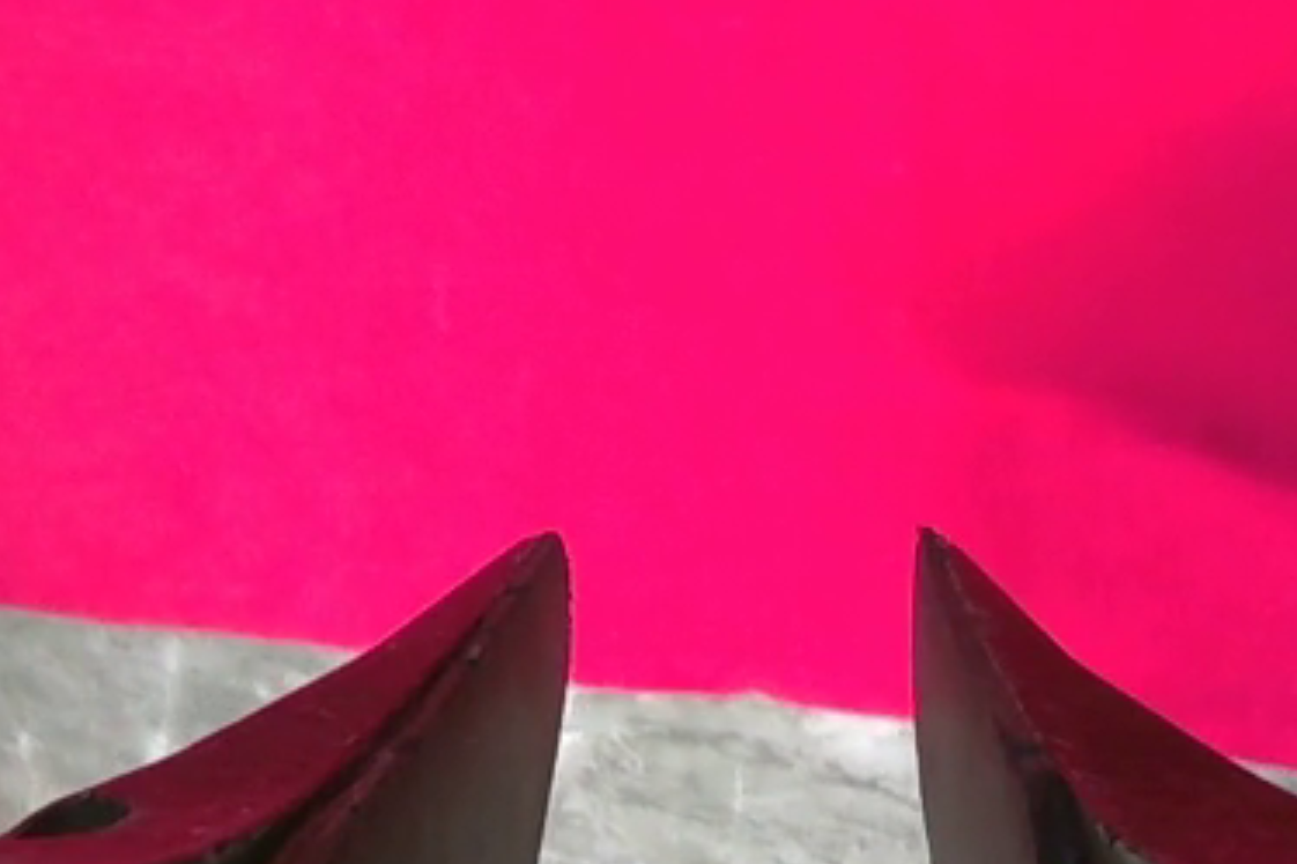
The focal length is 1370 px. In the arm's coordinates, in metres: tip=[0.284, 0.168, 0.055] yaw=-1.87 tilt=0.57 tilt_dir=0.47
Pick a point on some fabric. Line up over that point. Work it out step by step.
Fabric: pixel (1184, 95)
Spot straight below the gripper: (874, 406)
Gap right in the picture ≈ 0.035 m
Gap up in the picture ≈ 0.046 m
Picture right, in the arm's axes = (cos(yaw), sin(yaw)) = (cos(-1.87), sin(-1.87)) = (-0.295, -0.956)
Picture up, in the arm's axes = (-sin(yaw), cos(yaw)) = (0.956, -0.295)
Move = gap right × picture right + gap up × picture up = 0.035 × (-0.295, -0.956) + 0.046 × (0.956, -0.295) = (0.034, -0.047) m
New position = tip + move = (0.284, 0.168) + (0.034, -0.047) = (0.318, 0.121) m
Distance to move = √(0.034² + (-0.047)²) = 0.058 m
Lined up to begin with (within 0.02 m)? 0.058 ≥ 0.02, so no
